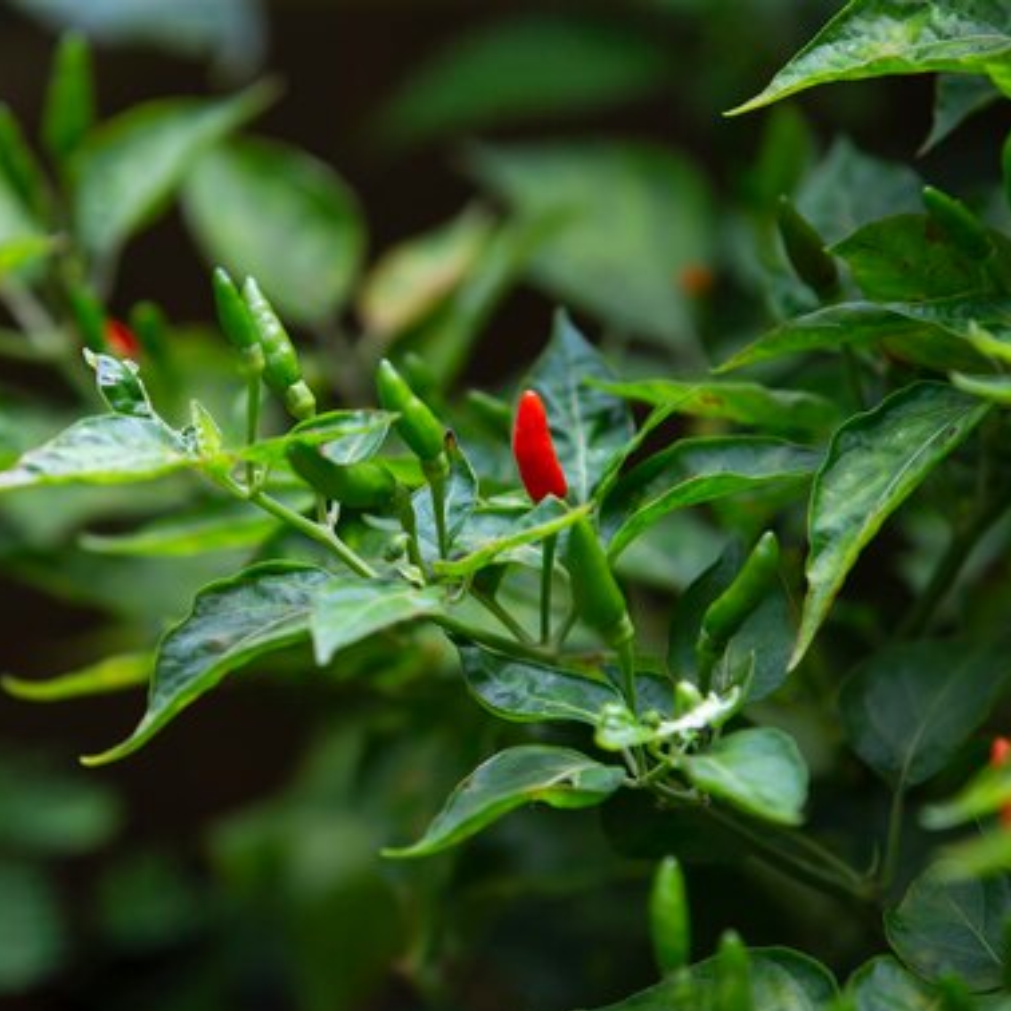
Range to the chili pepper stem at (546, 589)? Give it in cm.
Around 63.0 cm.
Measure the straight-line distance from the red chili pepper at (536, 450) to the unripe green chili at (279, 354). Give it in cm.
About 5.8 cm apart.
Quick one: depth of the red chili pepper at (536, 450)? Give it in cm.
Somewhere near 62.7 cm.
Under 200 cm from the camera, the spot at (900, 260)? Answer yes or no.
Yes.
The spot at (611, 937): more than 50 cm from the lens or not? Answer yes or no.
Yes.
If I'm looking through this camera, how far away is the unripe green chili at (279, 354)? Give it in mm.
That's 614 mm.
